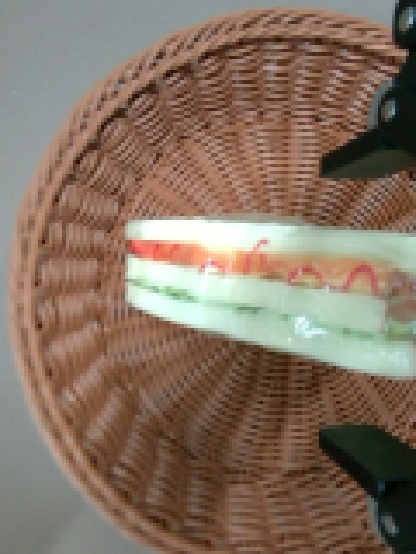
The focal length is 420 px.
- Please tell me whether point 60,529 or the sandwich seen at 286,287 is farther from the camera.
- Point 60,529.
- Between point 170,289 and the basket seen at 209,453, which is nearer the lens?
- Point 170,289.
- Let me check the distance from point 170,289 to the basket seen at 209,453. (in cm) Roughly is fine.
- Around 11 cm.
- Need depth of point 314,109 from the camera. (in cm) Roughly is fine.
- Around 25 cm.
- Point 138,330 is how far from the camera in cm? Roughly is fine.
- Around 24 cm.
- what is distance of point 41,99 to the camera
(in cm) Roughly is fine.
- Around 26 cm.
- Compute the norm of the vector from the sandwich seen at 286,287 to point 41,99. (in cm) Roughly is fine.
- Around 20 cm.
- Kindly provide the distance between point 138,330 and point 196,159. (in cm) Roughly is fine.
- Around 11 cm.
